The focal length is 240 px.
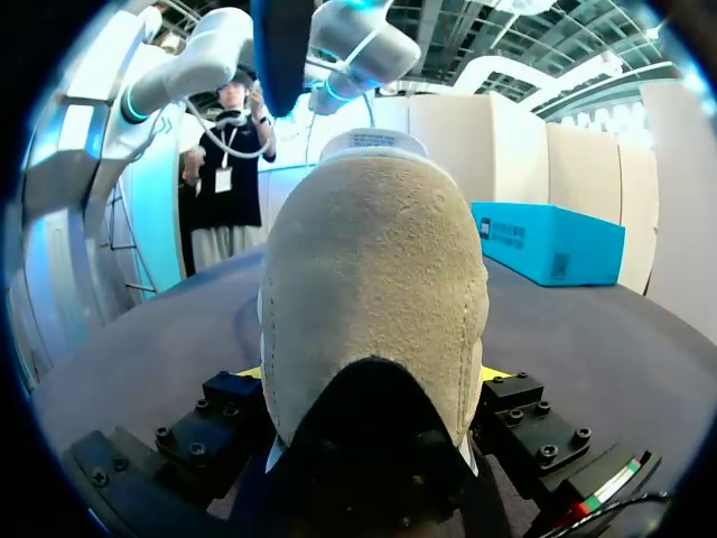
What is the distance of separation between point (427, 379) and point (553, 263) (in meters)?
0.40

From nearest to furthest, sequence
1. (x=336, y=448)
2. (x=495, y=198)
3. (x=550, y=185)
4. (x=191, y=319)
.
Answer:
(x=336, y=448) → (x=191, y=319) → (x=495, y=198) → (x=550, y=185)

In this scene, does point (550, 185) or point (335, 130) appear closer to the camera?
point (335, 130)

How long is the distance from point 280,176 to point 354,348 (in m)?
1.96

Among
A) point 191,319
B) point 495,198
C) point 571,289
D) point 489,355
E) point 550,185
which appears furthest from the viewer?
point 550,185

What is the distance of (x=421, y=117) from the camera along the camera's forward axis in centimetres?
159.9

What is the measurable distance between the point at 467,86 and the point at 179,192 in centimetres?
541.9

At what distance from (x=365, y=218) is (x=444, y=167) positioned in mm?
1861

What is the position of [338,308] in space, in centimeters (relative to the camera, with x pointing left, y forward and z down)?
(0.9, 6.3, 0.9)

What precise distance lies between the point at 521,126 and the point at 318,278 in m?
2.17

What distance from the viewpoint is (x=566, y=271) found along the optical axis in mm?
327

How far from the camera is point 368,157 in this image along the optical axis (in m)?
0.07

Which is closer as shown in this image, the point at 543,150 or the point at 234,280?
the point at 234,280

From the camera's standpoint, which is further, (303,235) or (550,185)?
(550,185)

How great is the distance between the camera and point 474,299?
69 millimetres

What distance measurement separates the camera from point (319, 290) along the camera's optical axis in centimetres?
6.4

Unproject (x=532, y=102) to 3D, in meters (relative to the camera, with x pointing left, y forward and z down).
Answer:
(-3.849, 3.548, -4.202)

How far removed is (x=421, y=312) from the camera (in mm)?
64

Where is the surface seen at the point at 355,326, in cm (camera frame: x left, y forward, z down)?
(0.5, 6.2, 1.3)

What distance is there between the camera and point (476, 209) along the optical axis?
0.61 metres

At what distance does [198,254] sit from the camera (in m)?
0.93

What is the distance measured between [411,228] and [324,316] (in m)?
0.04

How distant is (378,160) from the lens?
66 millimetres
